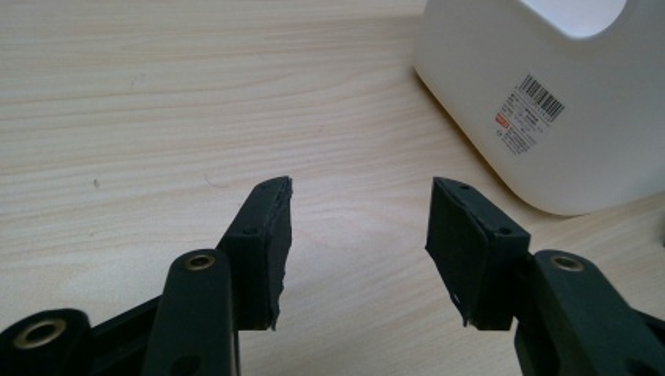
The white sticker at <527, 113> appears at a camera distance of 0.16 metres.
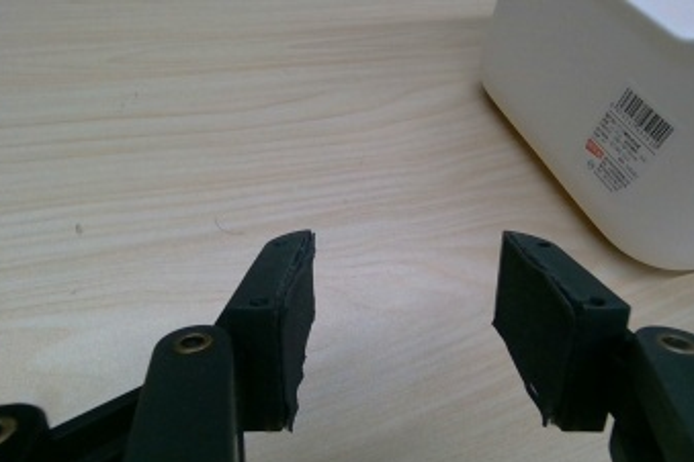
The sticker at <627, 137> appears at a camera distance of 0.17 metres.
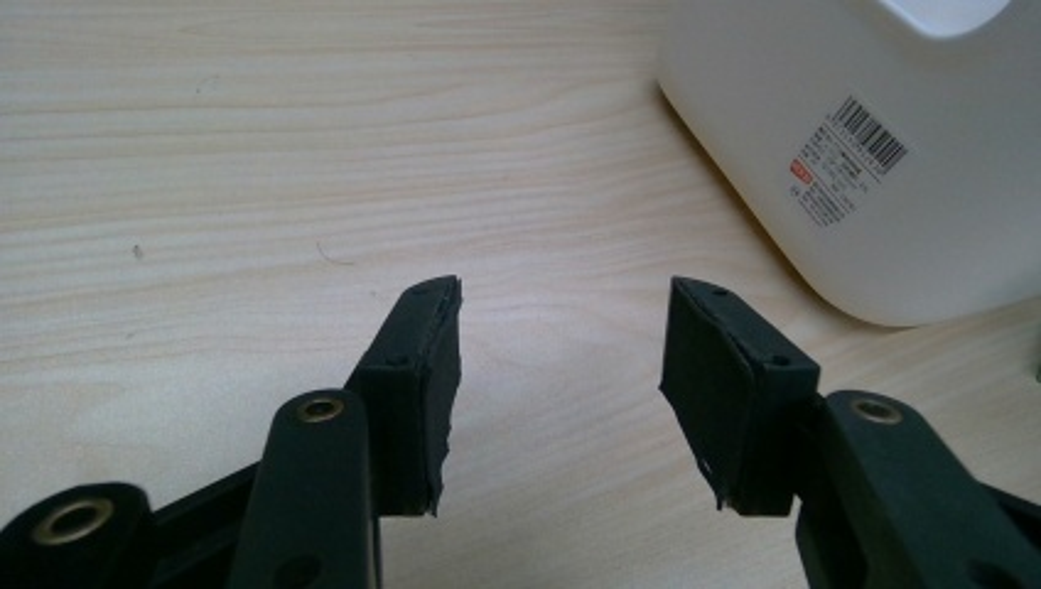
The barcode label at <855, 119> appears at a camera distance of 0.15 metres.
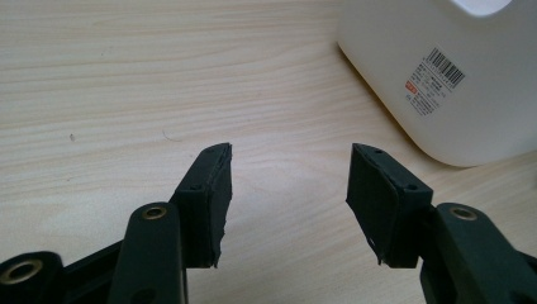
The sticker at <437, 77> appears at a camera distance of 0.15 metres.
